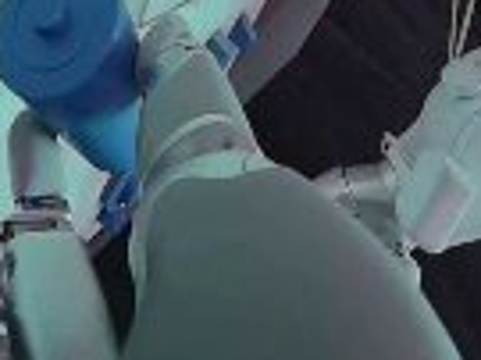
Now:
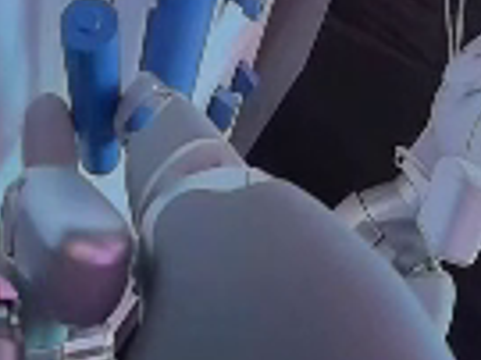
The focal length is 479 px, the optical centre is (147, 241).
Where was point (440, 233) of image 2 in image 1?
[414, 218]
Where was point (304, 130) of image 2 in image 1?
[284, 119]
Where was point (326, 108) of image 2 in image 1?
[308, 104]
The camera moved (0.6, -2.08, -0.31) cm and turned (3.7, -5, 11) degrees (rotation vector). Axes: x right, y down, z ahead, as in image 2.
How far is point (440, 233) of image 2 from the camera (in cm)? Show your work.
Match in image 1: (414, 218)
Lens distortion: too large to triangulate
Depth by eye ≈ 27.5 cm
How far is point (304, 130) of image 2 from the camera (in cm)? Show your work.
Match in image 1: (284, 119)
Lens distortion: too large to triangulate
Depth by eye ≈ 121.6 cm
